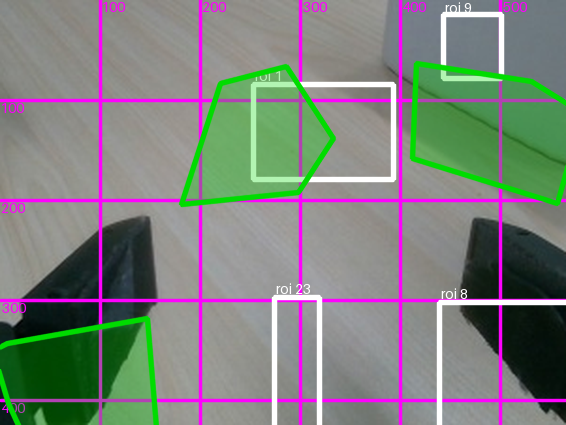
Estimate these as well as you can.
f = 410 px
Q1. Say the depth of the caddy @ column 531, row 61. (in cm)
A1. Approximately 18.8 centimetres

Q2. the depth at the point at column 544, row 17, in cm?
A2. Approximately 17.3 centimetres

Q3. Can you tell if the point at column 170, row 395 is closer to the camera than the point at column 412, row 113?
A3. Yes

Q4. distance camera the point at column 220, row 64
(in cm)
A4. Approximately 27.6 centimetres

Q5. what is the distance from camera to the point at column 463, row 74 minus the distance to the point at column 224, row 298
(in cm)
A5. Approximately 4.2 centimetres

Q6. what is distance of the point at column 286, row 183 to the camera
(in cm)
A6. Approximately 21.3 centimetres

